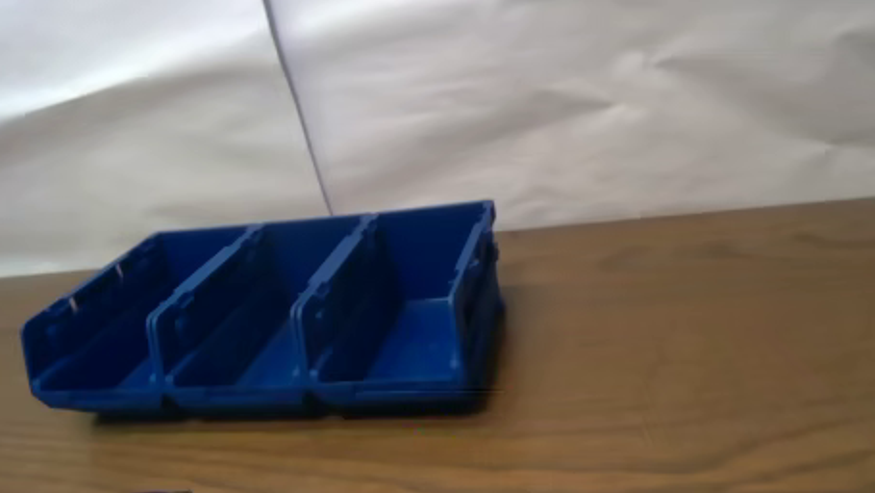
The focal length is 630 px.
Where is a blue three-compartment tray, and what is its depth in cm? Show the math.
Pixel: (335, 311)
Endpoints: (24, 345), (501, 299)
Size in pixels = sqrt((501 - 24)**2 + (345 - 299)**2) = 479 px
Real size ~ 31.8 cm
Distance = focal length * real size / size in pixels = 630 * 31.8 / 479 = 41.8 cm
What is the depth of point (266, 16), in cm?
53.6
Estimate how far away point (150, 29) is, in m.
0.556
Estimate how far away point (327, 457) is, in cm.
37.4
